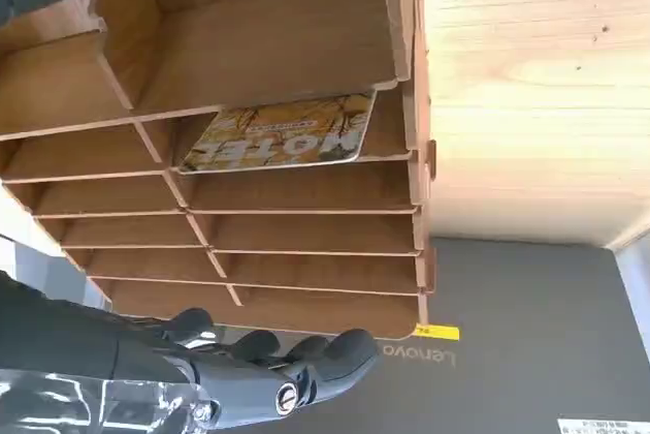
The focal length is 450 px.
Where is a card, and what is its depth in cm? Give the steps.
Position in the image: (279, 134)
Opposite edges: (192, 146), (368, 125)
Size in pixels = sqrt((368 - 192)^2 + (146 - 125)^2) = 177 px
Physical size: about 5.1 cm
Depth = focal length * physical size / size in pixels = 450 * 5.1 / 177 = 13.0 cm
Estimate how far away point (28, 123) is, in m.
0.18
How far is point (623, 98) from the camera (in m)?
0.22
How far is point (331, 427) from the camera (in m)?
0.36
